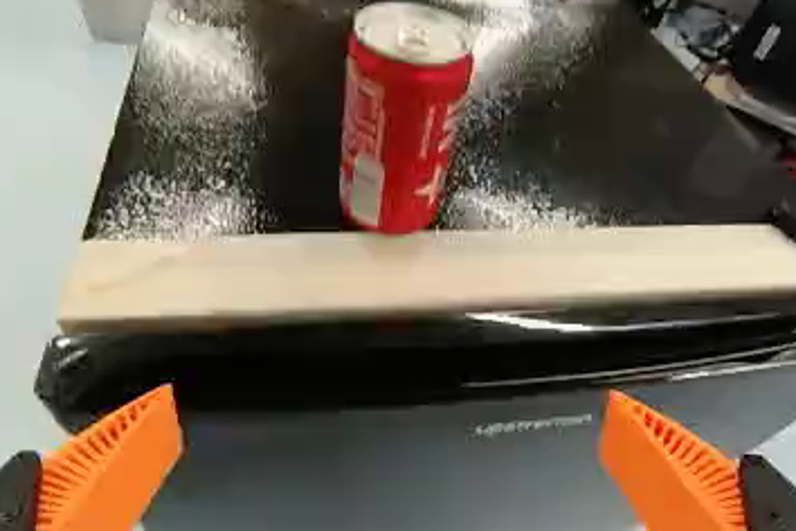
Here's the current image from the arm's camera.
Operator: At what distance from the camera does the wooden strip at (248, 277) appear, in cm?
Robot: 27.3 centimeters
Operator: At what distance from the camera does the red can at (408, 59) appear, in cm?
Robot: 22.9 centimeters
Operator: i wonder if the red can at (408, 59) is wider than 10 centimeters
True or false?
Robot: False
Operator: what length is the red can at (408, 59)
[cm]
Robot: 11.4 centimeters
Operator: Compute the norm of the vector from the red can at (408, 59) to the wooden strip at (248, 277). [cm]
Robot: 13.0 centimeters
